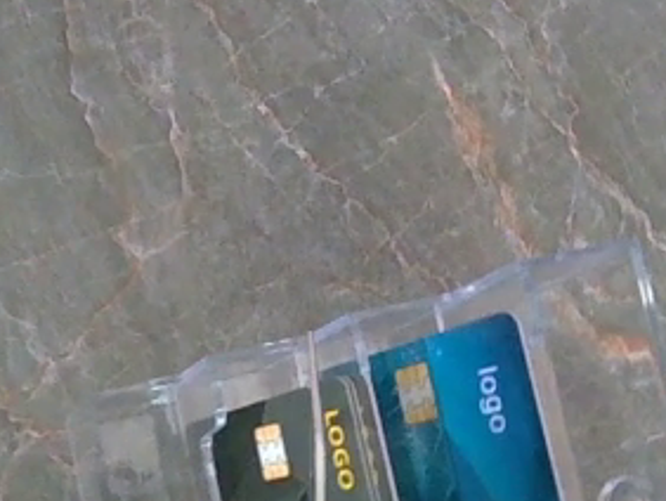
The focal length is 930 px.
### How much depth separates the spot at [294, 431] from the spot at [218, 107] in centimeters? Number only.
7.6

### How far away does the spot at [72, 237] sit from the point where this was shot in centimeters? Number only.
23.8

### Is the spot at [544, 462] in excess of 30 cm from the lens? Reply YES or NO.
NO.

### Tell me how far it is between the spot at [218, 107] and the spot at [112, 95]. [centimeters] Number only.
2.8

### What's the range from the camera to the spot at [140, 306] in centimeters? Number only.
23.7

